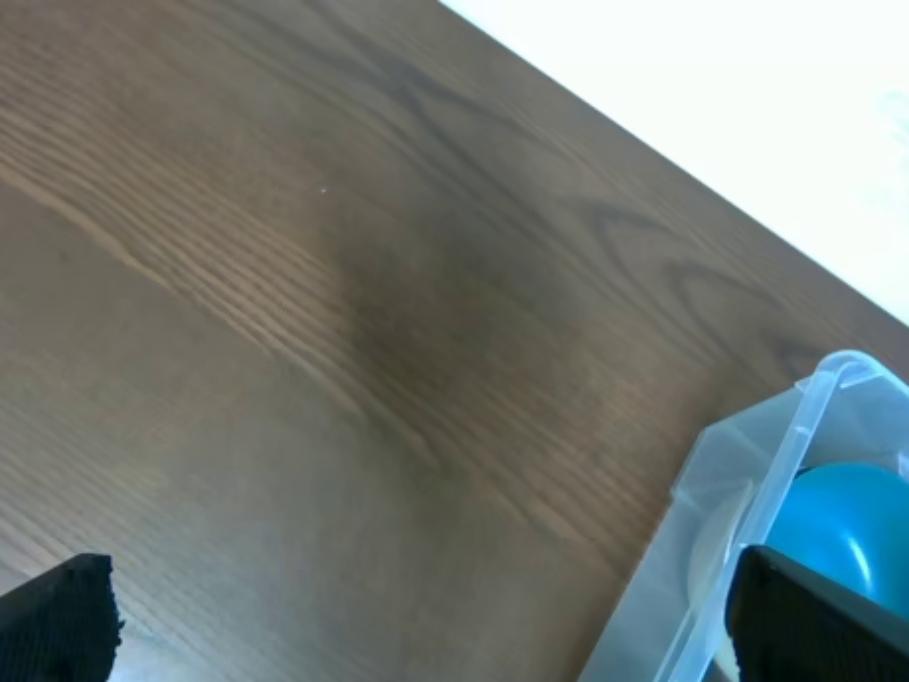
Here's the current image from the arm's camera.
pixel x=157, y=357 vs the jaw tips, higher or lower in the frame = higher
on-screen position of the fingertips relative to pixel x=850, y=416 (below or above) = below
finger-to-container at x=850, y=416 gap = 422 millimetres
